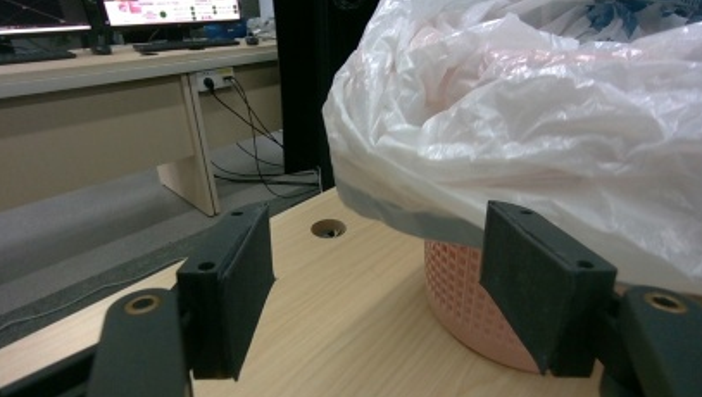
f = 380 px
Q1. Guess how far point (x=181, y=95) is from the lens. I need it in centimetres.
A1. Approximately 154.2 cm

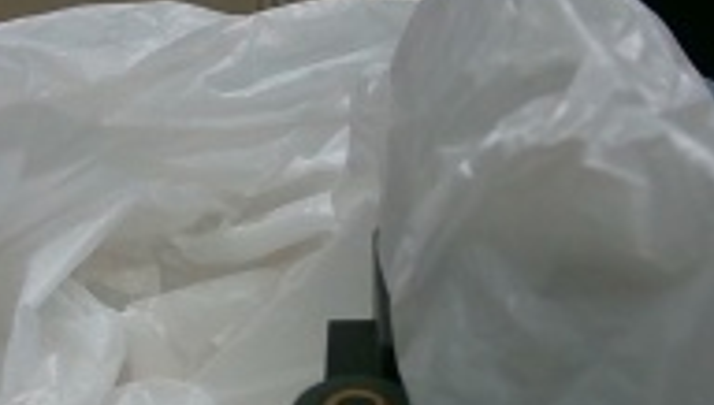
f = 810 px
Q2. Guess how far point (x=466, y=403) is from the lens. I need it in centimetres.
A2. Approximately 7.1 cm

